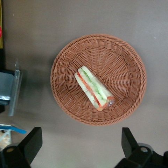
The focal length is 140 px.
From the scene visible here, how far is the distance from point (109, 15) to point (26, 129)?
1.750 ft

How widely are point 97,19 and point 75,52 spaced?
0.12 meters

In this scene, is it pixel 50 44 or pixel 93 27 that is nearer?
pixel 93 27

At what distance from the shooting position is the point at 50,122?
54.6cm

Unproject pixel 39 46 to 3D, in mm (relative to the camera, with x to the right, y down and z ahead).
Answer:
(-148, -124, 463)

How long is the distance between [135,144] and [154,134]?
0.47 m

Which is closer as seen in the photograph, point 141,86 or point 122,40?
point 122,40

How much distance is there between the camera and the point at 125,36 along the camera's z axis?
1.364ft

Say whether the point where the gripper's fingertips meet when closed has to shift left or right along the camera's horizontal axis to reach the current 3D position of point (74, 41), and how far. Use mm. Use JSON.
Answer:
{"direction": "left", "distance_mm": 25}

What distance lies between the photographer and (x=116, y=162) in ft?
1.84

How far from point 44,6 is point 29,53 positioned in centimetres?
15.9

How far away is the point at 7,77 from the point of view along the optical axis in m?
0.43

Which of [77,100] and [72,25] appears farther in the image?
[77,100]

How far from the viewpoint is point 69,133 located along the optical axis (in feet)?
1.81

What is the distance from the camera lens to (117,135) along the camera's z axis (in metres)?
0.52

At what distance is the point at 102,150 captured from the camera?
553 millimetres

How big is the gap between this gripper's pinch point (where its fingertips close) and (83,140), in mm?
427

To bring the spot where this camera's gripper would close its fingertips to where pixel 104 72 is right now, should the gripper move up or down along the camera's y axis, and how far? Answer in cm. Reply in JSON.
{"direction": "up", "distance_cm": 9.3}

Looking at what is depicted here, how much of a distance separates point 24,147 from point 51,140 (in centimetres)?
49.7

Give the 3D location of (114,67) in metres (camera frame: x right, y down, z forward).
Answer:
(0.099, -0.055, 0.433)

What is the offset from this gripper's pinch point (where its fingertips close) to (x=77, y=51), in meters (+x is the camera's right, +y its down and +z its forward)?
(-0.019, -0.157, 0.264)

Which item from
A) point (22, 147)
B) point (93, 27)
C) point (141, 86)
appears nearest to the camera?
point (22, 147)

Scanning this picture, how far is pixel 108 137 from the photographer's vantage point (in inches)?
20.89

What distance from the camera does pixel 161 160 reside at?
0.09 m

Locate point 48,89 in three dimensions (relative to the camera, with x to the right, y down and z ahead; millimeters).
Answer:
(-130, 20, 505)

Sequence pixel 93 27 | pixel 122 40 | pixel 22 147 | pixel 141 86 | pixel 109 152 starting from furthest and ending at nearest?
pixel 109 152 → pixel 93 27 → pixel 141 86 → pixel 122 40 → pixel 22 147

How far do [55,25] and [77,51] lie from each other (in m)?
0.11
